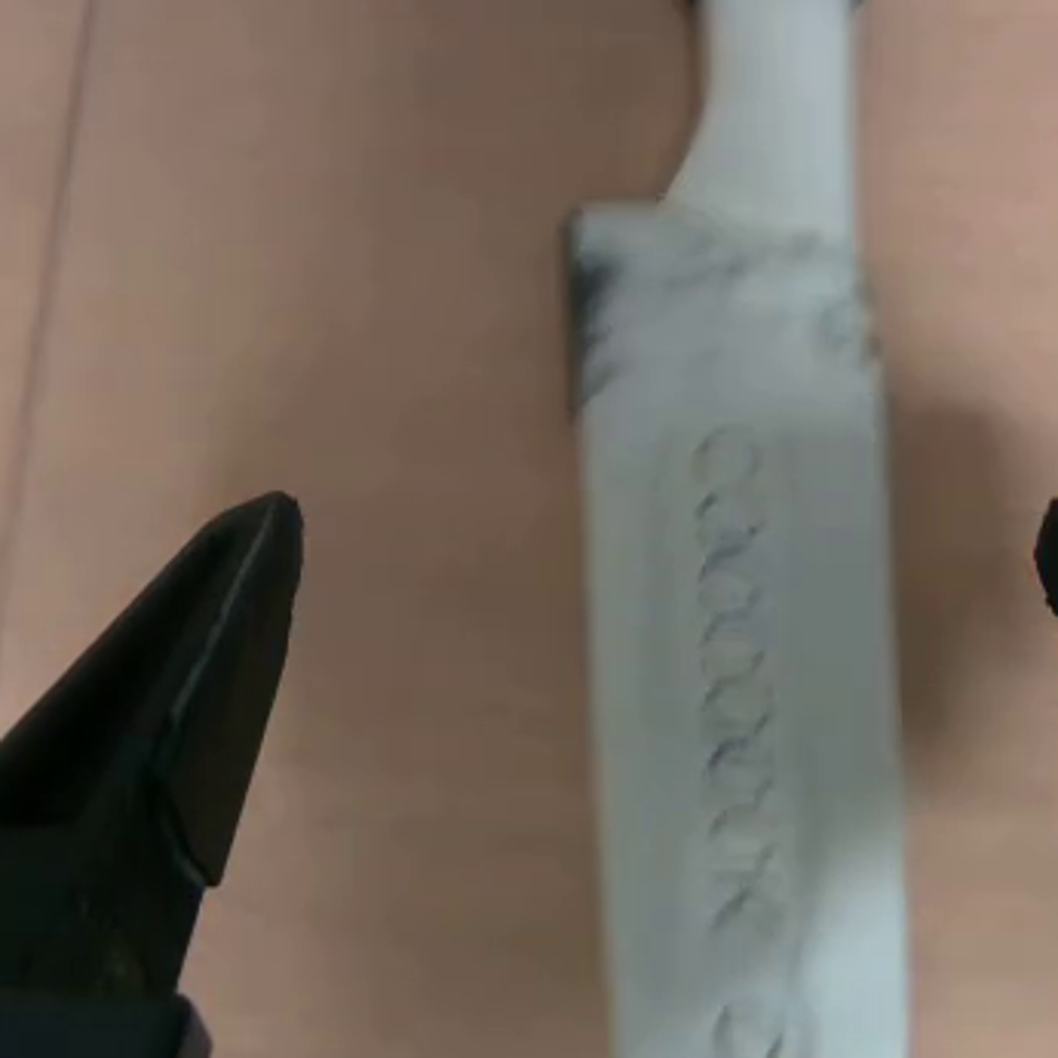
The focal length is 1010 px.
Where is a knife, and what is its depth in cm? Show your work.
Position in the image: (746, 706)
Opposite edges: (586, 554), (890, 536)
Size in pixels = √((890 − 586)² + (554 − 536)²) = 305 px
Real size ≈ 5.2 cm
Distance = focal length × real size ÷ size in pixels = 1010 × 5.2 ÷ 305 = 17.2 cm
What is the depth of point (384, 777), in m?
0.17
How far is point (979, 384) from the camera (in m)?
0.18
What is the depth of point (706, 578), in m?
0.16
